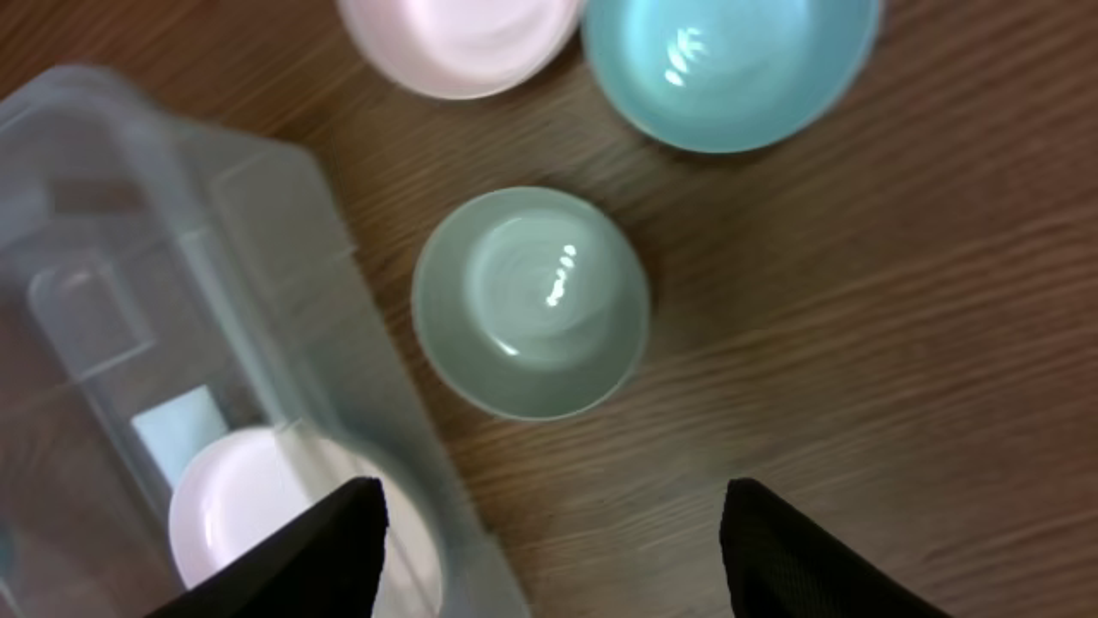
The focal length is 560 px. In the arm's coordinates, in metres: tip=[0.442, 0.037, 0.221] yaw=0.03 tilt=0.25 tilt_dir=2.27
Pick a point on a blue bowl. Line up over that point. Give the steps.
Blue bowl: pixel (723, 71)
Where the gripper would land: (610, 276)
Error right in the image ~ 0.053 m
Error up in the image ~ 0.107 m
Image right, in the arm's axes = (cos(yaw), sin(yaw)) = (cos(0.03), sin(0.03)) = (1.000, 0.030)
Image up, in the arm's axes = (-sin(yaw), cos(yaw)) = (-0.030, 1.000)
Move = error right * image right + error up * image up = 0.053 * (1.000, 0.030) + 0.107 * (-0.030, 1.000) = (0.050, 0.109) m
New position = tip + move = (0.442, 0.037) + (0.050, 0.109) = (0.492, 0.146) m
Length of the move = sqrt(0.050**2 + 0.109**2) = 0.120 m
Lined up before moving (within 0.02 m)? 0.120 >= 0.02, so no
